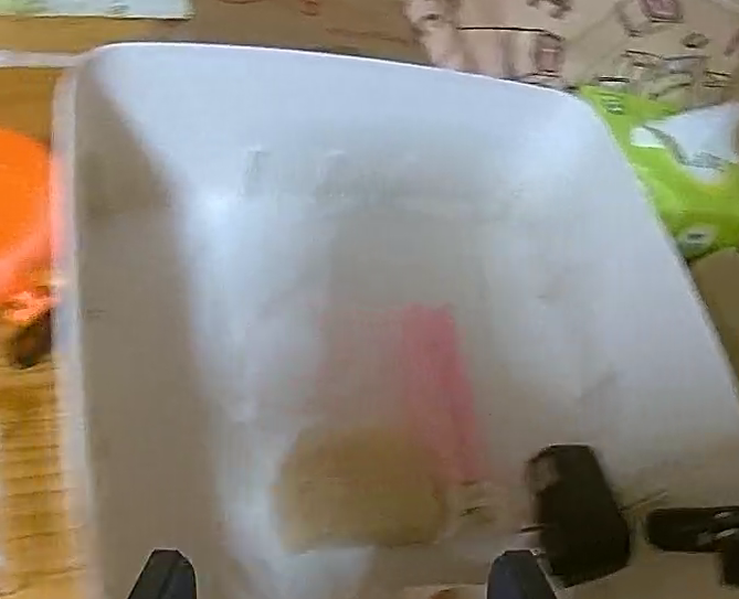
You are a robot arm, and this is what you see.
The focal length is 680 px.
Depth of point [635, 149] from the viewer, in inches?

Around 14.4 in.

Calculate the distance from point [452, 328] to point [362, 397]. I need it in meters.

Around 0.062 m.

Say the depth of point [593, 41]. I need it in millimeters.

I'd say 372 mm.

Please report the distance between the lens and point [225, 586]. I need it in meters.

The camera is 0.225 m from point [225, 586].

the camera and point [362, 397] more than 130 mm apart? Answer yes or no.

yes

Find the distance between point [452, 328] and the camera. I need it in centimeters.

About 32.2 cm.

